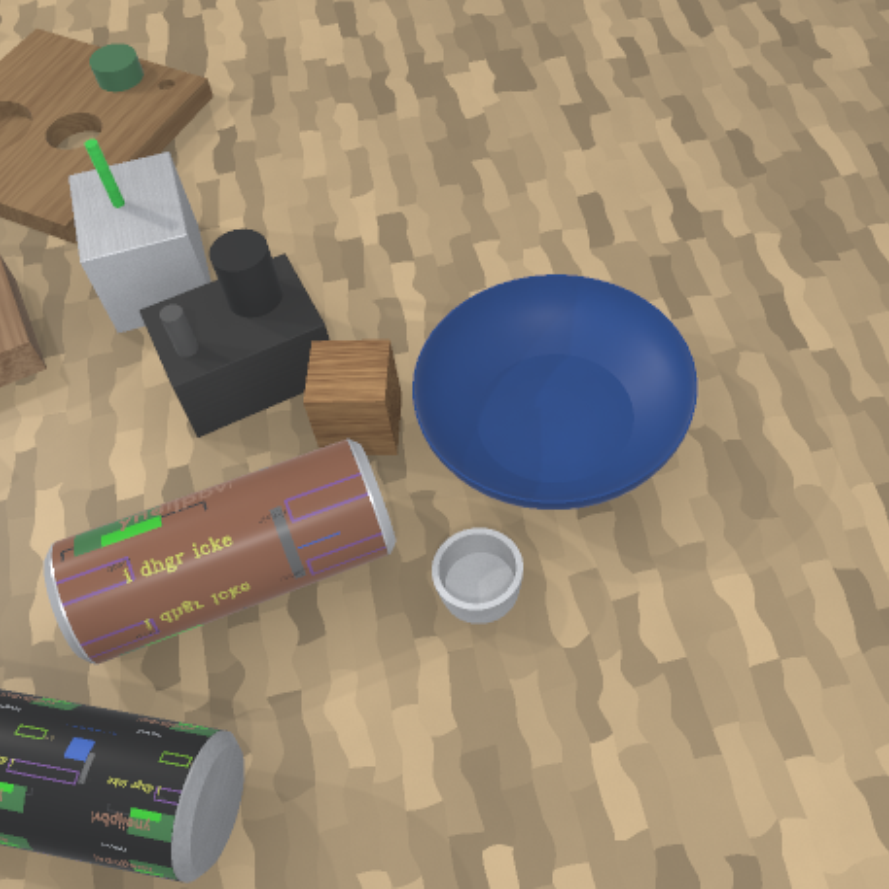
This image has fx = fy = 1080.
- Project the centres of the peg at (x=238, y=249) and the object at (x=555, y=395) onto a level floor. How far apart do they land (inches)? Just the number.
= 6
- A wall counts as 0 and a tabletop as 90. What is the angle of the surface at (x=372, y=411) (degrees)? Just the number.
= 1
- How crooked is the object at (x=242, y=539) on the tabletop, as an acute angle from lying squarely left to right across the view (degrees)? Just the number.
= 20
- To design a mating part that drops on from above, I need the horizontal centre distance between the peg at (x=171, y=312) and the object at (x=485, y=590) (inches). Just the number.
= 7
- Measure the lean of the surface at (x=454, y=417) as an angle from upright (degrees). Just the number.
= 58
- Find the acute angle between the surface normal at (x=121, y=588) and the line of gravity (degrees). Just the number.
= 34
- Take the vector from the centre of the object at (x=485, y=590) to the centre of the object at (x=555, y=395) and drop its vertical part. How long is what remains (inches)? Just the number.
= 4
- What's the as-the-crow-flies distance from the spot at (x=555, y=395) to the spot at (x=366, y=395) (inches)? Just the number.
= 4
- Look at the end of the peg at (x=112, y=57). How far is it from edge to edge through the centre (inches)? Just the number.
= 1
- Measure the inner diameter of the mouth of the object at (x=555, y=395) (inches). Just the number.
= 5
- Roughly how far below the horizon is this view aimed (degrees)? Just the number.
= 56
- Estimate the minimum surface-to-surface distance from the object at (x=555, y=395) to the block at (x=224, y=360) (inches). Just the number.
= 2
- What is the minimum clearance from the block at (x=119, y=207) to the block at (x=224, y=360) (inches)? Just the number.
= 1
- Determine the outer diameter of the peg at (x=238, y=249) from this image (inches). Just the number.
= 1
